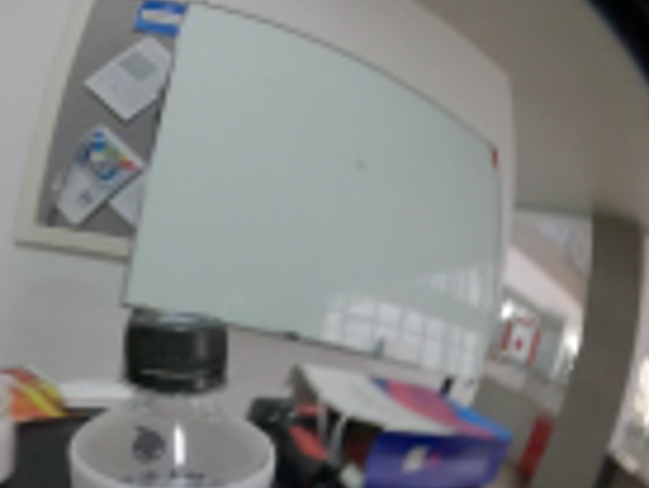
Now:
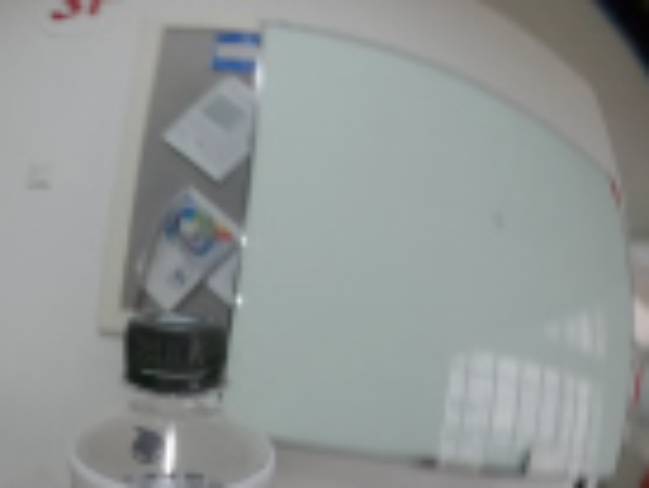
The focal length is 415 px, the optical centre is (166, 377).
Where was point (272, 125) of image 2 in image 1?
[182, 82]
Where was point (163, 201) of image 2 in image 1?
[78, 135]
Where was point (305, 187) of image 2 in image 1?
[202, 130]
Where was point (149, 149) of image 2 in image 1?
[70, 92]
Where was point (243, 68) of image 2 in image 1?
[162, 31]
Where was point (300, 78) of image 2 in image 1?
[211, 48]
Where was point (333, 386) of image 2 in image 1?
[215, 274]
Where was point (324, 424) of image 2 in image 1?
[208, 303]
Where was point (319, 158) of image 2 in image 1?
[216, 110]
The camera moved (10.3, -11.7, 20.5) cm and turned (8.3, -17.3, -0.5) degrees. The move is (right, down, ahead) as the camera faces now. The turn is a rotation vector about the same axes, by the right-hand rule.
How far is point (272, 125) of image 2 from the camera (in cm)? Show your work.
In image 1: (182, 82)
Lens distortion: too large to triangulate
Estimated depth ≈ 67.3 cm
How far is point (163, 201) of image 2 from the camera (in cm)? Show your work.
In image 1: (78, 135)
Lens distortion: too large to triangulate
Estimated depth ≈ 108.0 cm
